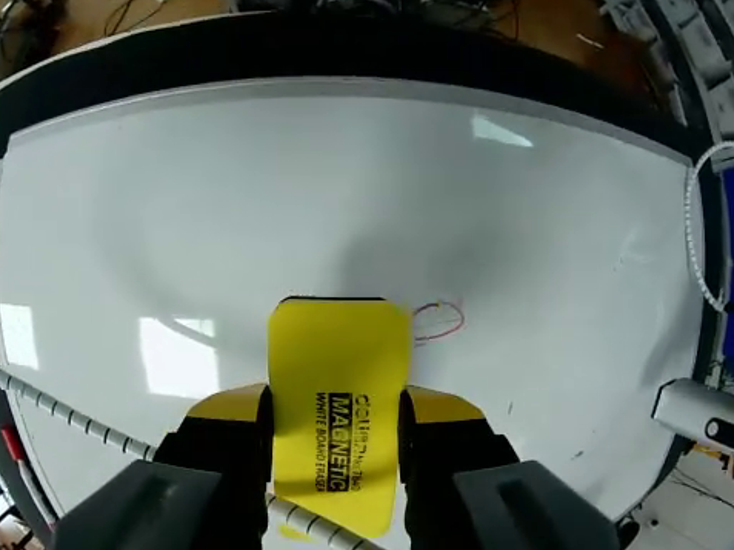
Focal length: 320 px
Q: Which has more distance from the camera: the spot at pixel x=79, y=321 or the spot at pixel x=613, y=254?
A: The spot at pixel x=613, y=254
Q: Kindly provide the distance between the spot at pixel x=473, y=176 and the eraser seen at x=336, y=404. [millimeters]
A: About 173 millimetres
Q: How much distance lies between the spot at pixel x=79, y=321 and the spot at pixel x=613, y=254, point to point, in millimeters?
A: About 443 millimetres
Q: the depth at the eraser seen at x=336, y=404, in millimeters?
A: About 100 millimetres
